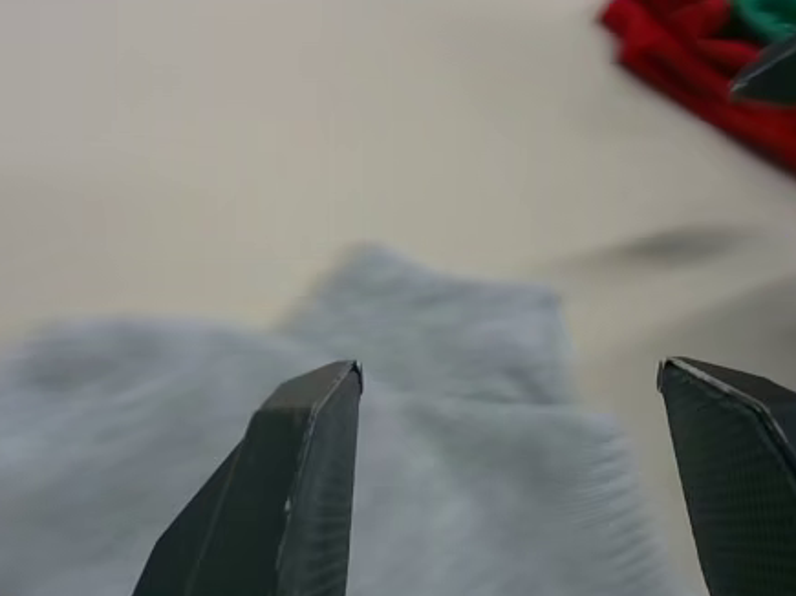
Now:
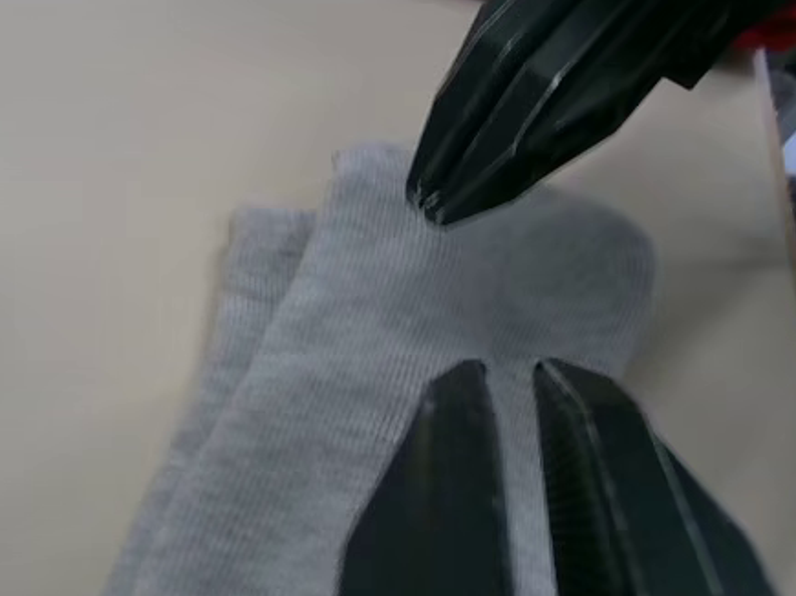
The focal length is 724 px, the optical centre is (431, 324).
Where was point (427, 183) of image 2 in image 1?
moved
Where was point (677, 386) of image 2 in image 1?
hidden
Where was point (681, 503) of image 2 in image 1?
on the gripper
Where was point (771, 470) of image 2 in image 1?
out of view
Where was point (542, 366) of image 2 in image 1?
on the gripper
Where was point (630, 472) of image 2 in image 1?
on the gripper
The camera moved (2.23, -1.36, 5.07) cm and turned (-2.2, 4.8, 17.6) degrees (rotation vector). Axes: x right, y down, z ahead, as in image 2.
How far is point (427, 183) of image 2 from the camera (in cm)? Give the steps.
In image 1: it moved, so can't triangulate
Estimated depth ≈ 12.9 cm
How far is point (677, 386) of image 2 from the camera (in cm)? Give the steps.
In image 1: hidden, so can't triangulate
Estimated depth ≈ 18.4 cm
